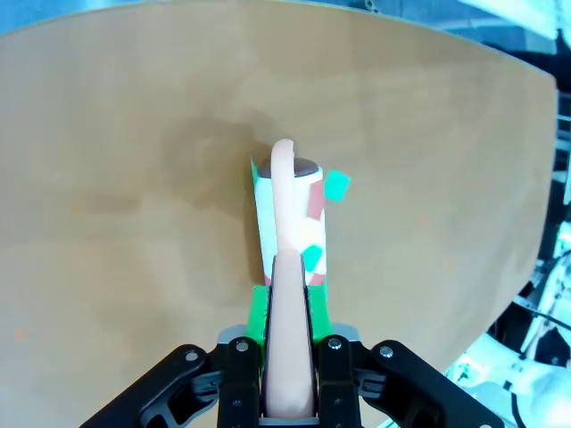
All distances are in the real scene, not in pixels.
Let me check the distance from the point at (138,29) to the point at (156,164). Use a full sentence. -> A straight line from the point at (138,29) to the point at (156,164) would be 8.4 cm long.
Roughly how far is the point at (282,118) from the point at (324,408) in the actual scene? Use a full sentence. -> distance from the point at (282,118) to the point at (324,408) is roughly 18.9 cm
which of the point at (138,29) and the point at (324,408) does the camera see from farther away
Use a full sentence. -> In this photo, of the point at (138,29) and the point at (324,408), the more distant one is the point at (138,29).
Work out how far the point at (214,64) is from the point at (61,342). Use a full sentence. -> The straight-line distance between the point at (214,64) and the point at (61,342) is 21.3 cm.
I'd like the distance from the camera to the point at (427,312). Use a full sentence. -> From where the picture was taken, the point at (427,312) is about 41.6 cm away.
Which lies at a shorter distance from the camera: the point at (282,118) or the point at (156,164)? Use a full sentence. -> Comparing the point at (282,118) with the point at (156,164), the nearer to the camera is the point at (156,164).
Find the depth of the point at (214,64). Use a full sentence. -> The point at (214,64) lies at roughly 18.4 cm from the camera.
